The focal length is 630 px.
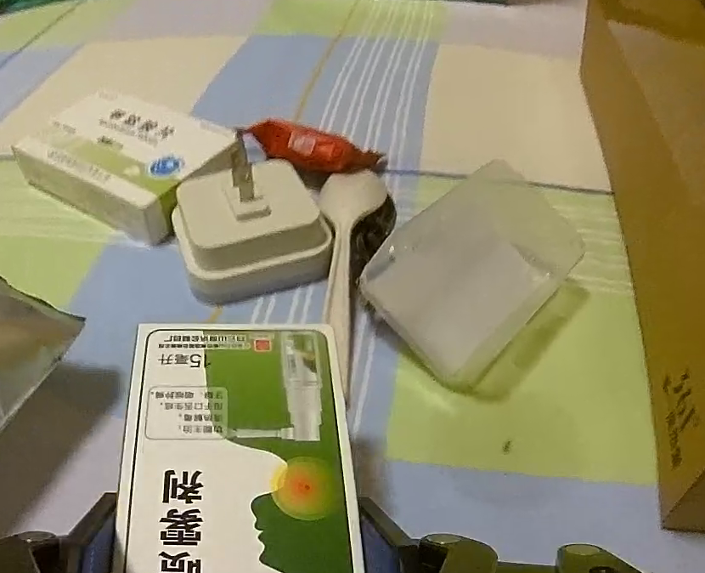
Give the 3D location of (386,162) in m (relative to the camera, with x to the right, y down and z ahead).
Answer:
(0.019, -0.066, 0.338)

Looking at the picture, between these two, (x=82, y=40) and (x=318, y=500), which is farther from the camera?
(x=82, y=40)

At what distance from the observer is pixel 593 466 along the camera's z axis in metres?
0.208

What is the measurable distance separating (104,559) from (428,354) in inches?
5.99

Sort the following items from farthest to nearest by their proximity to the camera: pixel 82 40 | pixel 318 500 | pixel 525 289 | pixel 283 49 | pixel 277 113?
pixel 82 40 → pixel 283 49 → pixel 277 113 → pixel 525 289 → pixel 318 500

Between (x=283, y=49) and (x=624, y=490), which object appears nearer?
(x=624, y=490)

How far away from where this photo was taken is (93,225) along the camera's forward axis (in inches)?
12.07

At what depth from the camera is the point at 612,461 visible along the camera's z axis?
0.209m

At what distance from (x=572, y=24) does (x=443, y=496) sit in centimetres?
45.2

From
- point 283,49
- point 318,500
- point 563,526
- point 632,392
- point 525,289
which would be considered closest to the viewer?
point 318,500

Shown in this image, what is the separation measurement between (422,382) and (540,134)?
202 millimetres

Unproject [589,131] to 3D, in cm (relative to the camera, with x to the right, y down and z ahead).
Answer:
(14.9, -9.8, 37.0)

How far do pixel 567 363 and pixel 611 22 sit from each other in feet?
0.670

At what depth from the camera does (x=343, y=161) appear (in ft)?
1.005

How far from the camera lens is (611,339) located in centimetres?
25.1

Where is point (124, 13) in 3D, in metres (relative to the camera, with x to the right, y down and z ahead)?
(-0.201, -0.263, 0.532)

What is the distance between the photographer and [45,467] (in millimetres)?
203

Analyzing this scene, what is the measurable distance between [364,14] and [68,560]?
49.3 centimetres

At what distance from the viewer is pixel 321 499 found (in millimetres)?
121

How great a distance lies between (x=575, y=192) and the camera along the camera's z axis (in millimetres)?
324

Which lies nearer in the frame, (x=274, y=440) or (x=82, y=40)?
(x=274, y=440)

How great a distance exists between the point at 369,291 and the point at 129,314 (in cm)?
10.4

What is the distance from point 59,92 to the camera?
422mm
